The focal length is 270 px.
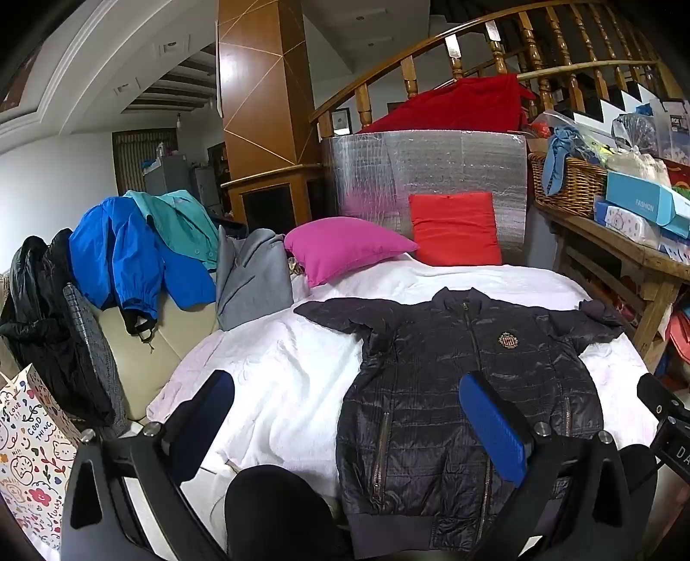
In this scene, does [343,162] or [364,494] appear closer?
[364,494]

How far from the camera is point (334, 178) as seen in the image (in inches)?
49.19

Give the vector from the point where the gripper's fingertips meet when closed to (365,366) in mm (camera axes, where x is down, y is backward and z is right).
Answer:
(106, -393, 42)

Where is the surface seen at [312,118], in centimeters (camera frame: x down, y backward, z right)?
(-93.4, -115.9, -17.4)

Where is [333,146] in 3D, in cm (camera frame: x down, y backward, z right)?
(-74.4, -115.9, -5.9)

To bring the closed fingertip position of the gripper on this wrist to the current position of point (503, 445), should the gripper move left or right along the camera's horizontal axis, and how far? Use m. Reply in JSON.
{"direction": "right", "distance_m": 0.054}

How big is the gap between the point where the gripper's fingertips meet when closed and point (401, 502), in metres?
0.324

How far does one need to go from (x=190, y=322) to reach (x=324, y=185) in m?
0.947

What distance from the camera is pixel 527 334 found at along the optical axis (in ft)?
1.668

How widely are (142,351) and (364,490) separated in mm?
610

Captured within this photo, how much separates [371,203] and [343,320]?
83.7 cm

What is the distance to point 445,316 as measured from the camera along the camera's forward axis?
2.109ft

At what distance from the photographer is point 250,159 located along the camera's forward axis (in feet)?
3.570

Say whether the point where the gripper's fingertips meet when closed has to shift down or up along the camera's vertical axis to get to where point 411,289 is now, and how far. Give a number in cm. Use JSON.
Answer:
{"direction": "up", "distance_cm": 5.9}

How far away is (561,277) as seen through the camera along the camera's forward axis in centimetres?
78.0

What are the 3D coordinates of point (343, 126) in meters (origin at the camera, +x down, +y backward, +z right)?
(-3.090, -4.097, -0.037)

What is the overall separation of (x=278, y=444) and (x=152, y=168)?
4.741 m

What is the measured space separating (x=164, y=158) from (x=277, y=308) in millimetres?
4203

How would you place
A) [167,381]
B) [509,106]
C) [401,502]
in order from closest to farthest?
[401,502], [167,381], [509,106]

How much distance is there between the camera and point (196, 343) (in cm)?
69.0

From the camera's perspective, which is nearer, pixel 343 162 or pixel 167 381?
pixel 167 381

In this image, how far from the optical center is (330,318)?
2.284 ft

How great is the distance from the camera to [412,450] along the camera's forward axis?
345mm

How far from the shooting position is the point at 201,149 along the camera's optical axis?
4.250 metres

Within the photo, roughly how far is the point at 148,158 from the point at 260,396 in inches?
194.74

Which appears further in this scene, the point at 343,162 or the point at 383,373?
the point at 343,162

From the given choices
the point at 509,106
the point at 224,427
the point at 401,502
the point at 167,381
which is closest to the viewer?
the point at 401,502
